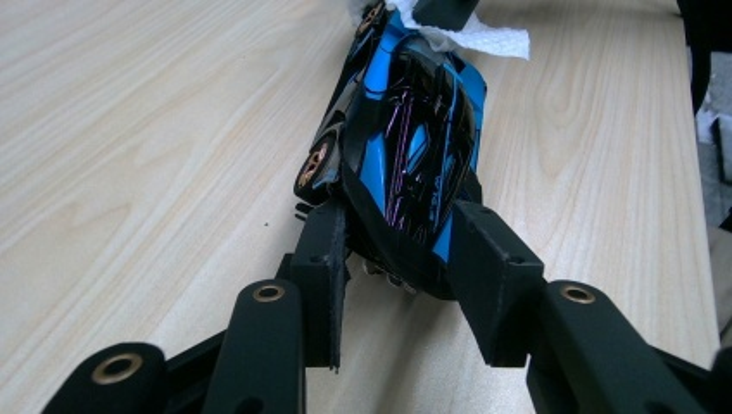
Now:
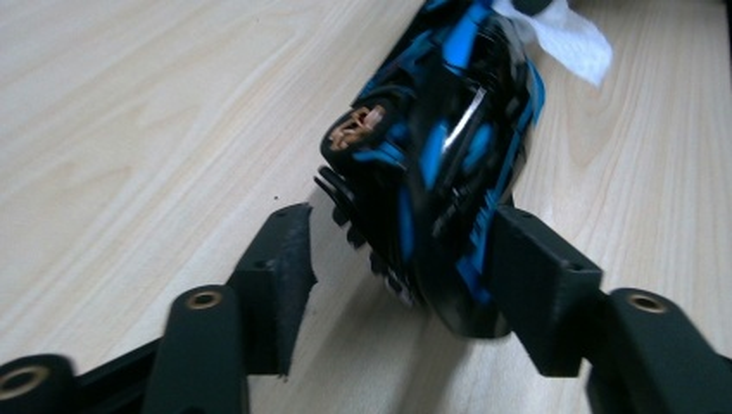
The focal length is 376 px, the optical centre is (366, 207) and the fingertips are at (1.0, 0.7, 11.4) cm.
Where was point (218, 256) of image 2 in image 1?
[215, 282]
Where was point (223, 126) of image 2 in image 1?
[215, 160]
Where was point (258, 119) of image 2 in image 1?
[247, 151]
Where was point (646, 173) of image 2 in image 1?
[612, 180]
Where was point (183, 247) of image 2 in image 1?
[182, 275]
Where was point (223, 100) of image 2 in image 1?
[214, 135]
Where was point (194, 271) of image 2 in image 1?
[193, 297]
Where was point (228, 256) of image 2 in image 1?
[225, 281]
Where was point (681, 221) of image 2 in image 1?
[645, 224]
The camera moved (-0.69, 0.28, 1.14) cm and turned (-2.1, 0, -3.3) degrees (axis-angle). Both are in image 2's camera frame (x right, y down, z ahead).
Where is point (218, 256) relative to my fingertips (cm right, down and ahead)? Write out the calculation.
In image 1: (215, 282)
Lens distortion: small
Without the rotation = (215, 282) rotated by (2.1, 0, 3.3) degrees = (212, 259)
Shift in x = 212 - 218 = -6 px, too small to triangulate
Depth: about 13.3 cm
Right of the camera = (x - centre x) * depth / focal length = (218 - 366) * 13.3 / 376 = -5.2 cm
Down from the camera = (y - centre y) * depth / focal length = (256 - 207) * 13.3 / 376 = 1.7 cm
Offset = (right, down, depth) - fingertips = (-5.2, 1.7, 13.3) - (1.0, 0.7, 11.4) = (-6.2, 1.0, 1.9) cm
Between the fingers? no
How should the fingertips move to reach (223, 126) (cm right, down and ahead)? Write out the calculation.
In image 1: (215, 160)
Lens distortion: small
Without the rotation = (215, 160) rotated by (2.1, 0, 3.3) degrees = (218, 137)
Shift in y = 137 - 126 = 11 px
Pixels from centre = 137 - 207 = -70 px
Depth = (focal length * move down - pixels from centre * move ahead) / shift = (376 * 0.28 - (-70) * 1.14) / 11 = (105.28 - (-79.8)) / 11 = 185.08 / 11 = 16.8 cm
Right of the camera = (x - centre x) * depth / focal length = (223 - 366) * 16.8 / 376 = -6.4 cm
Down from the camera = (y - centre y) * depth / focal length = (126 - 207) * 16.8 / 376 = -3.6 cm
Offset = (right, down, depth) - fingertips = (-6.4, -3.6, 16.8) - (1.0, 0.7, 11.4) = (-7.4, -4.3, 5.4) cm
Between the fingers? no
